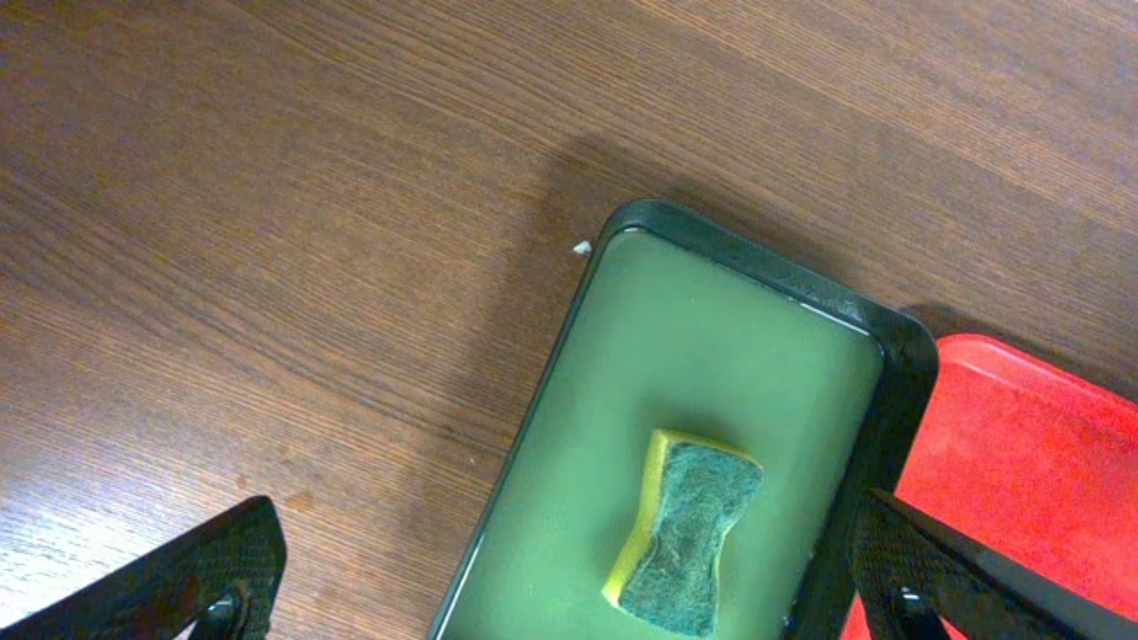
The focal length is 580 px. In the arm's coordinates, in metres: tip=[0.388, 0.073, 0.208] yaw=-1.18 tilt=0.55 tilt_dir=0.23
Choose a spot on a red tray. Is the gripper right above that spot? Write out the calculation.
Red tray: pixel (1021, 468)
Going straight down, the gripper lands at: (531, 420)
Error right in the image ≈ 0.288 m
Error up in the image ≈ -0.030 m
Image right, in the arm's axes = (cos(yaw), sin(yaw)) = (cos(-1.18), sin(-1.18)) = (0.381, -0.925)
Image up, in the arm's axes = (-sin(yaw), cos(yaw)) = (0.925, 0.381)
Move = error right * image right + error up * image up = 0.288 * (0.381, -0.925) + (-0.030) * (0.925, 0.381) = (0.082, -0.278) m
Goal = tip + move = (0.388, 0.073) + (0.082, -0.278) = (0.470, -0.205) m
Length of the move = sqrt(0.082^2 + (-0.278)^2) = 0.290 m
Lined up (within 0.02 m)? 0.290 >= 0.02, so no
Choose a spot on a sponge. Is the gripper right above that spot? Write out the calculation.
Sponge: pixel (701, 473)
Going straight down, the gripper lands at: (531, 420)
Error right in the image ≈ 0.085 m
Error up in the image ≈ -0.025 m
Image right, in the arm's axes = (cos(yaw), sin(yaw)) = (cos(-1.18), sin(-1.18)) = (0.381, -0.925)
Image up, in the arm's axes = (-sin(yaw), cos(yaw)) = (0.925, 0.381)
Move = error right * image right + error up * image up = 0.085 * (0.381, -0.925) + (-0.025) * (0.925, 0.381) = (0.009, -0.088) m
Goal = tip + move = (0.388, 0.073) + (0.009, -0.088) = (0.397, -0.015) m
Length of the move = sqrt(0.009^2 + (-0.088)^2) = 0.088 m
Lined up (within 0.02 m)? 0.088 >= 0.02, so no
